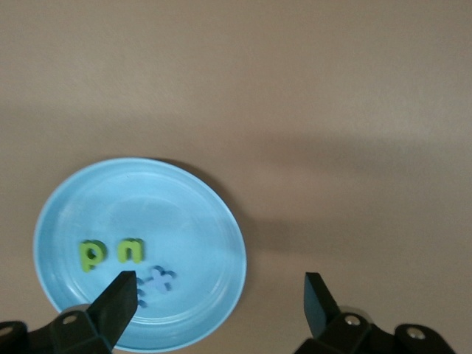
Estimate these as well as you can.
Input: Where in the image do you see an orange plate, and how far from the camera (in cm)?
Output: Orange plate not visible
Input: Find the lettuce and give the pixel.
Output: Not in view
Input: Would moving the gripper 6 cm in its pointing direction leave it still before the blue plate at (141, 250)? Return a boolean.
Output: True
